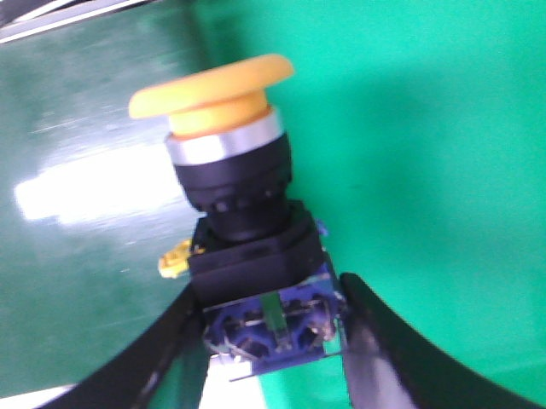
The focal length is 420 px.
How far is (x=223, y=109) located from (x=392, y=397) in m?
0.064

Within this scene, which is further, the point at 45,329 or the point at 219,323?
the point at 45,329

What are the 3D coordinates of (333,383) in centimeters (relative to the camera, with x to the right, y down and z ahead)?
(1.0, 3.1, 6.8)

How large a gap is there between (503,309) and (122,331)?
20.9 cm

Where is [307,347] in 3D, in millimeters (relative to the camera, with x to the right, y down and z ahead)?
(9, 37, 103)

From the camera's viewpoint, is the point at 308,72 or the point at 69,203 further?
the point at 308,72

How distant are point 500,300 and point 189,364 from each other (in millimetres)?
229

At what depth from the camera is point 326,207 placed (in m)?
0.242

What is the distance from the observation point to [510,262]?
0.243 metres

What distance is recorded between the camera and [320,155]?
239mm

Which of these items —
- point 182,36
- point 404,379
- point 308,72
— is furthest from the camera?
point 308,72

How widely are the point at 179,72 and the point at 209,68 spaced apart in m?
0.012

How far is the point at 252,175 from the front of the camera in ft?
0.314

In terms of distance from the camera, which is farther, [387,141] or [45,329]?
[387,141]

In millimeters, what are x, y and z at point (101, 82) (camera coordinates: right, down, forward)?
(-69, -46, 173)

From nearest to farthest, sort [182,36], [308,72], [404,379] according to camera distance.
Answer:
[404,379]
[182,36]
[308,72]

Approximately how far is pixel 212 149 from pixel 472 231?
0.652ft

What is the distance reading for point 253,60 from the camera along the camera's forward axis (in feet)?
0.317

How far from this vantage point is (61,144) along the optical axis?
17.7 cm

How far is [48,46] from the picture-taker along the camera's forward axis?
0.563 feet

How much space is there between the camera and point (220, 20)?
224 mm

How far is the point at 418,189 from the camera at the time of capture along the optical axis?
240 mm

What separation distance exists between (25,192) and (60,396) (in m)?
0.139
